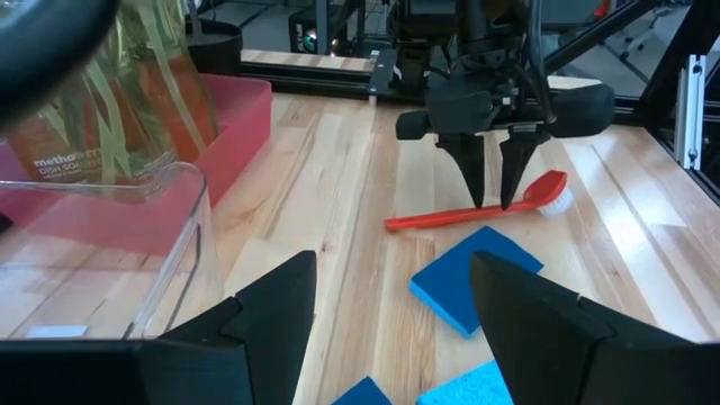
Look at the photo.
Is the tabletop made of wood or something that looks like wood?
Yes, it looks like wood.
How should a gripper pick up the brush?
Grip it gently around the handle.
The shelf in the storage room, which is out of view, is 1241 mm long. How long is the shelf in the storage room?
The shelf in the storage room is 1241 mm long.
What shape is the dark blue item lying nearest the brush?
It is a flat, roughly square piece.
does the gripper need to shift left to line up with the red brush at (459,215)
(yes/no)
no
